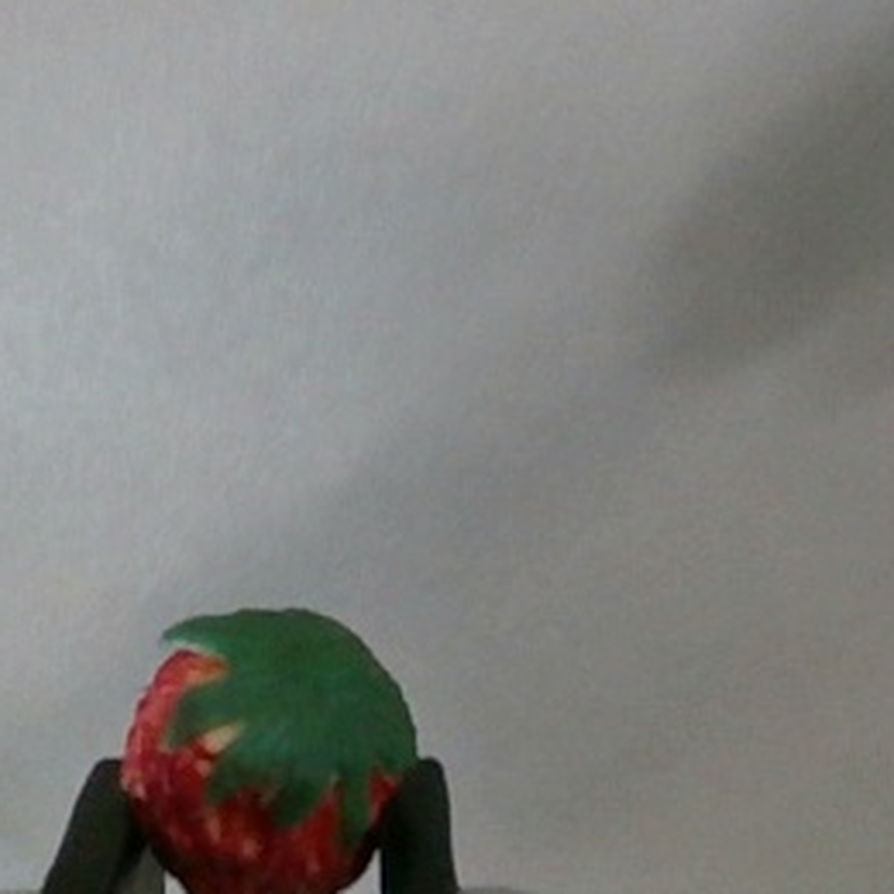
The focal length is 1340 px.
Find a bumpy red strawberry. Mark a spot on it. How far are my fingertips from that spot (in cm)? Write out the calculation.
Where the fingertips would meet: at (268, 830), depth ≈ 16.4 cm
Bumpy red strawberry: at (273, 734), depth ≈ 14.0 cm
Forward = object depth - fingertip depth = 14.0 - 16.4 = -2.4 cm
Right of the fingertips ≈ 0.2 cm
Down from the fingertips ≈ -1.9 cm
Straight-line distance = sqrt(forward^2 + right^2 + down^2) = sqrt((-2.4)^2 + 0.2^2 + (-1.9)^2) = 3.1 cm
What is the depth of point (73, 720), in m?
0.32
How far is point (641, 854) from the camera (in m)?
0.28
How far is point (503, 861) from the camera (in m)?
0.29
